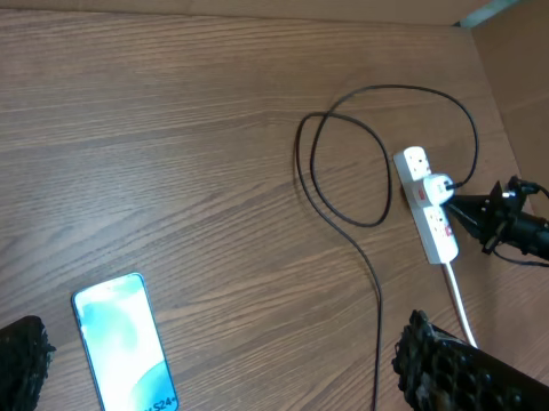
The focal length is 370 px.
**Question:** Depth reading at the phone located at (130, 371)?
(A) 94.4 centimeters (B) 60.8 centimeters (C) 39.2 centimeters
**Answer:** C

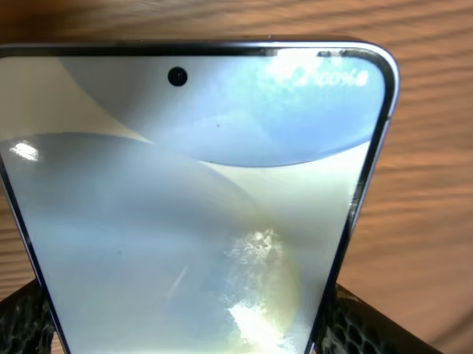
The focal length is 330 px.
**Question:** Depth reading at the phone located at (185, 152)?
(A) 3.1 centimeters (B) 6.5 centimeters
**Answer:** B

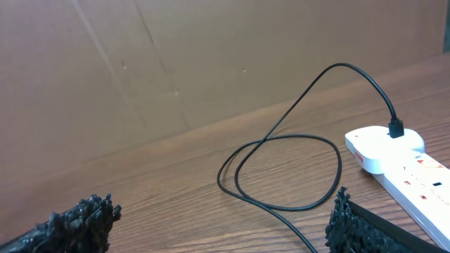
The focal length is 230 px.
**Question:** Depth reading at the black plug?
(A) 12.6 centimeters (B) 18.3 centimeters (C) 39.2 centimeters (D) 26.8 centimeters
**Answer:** D

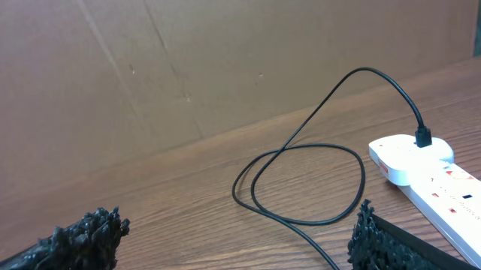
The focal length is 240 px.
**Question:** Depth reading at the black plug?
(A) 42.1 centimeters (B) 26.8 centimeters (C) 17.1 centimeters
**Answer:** B

